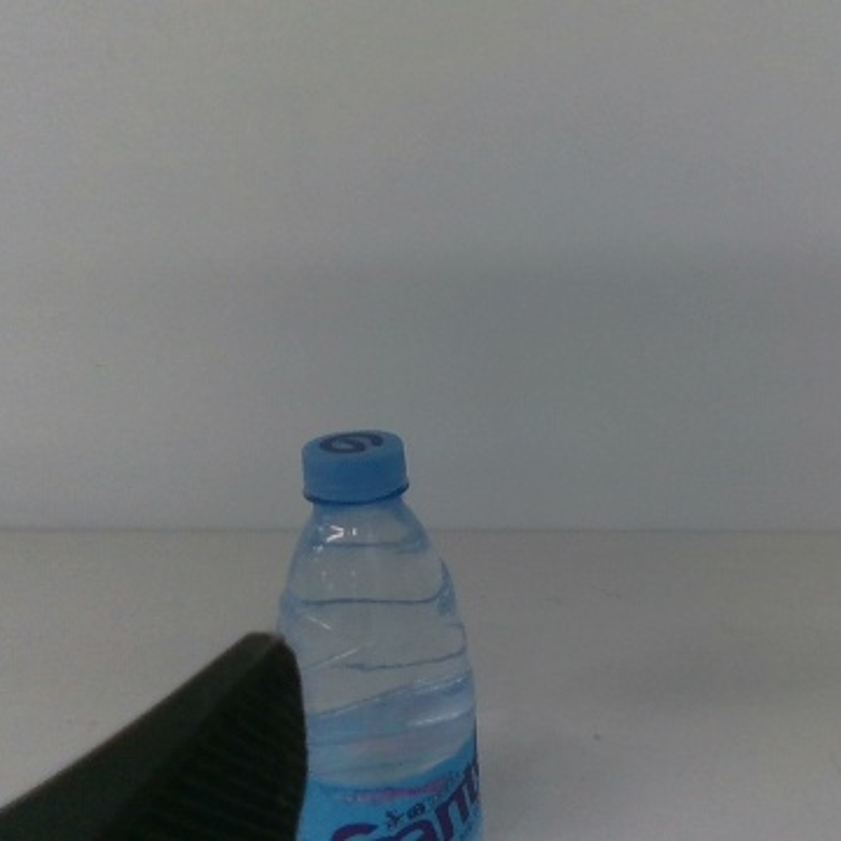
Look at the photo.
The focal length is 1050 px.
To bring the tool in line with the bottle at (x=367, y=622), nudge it left.
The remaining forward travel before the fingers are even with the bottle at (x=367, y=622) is 18.0 cm.
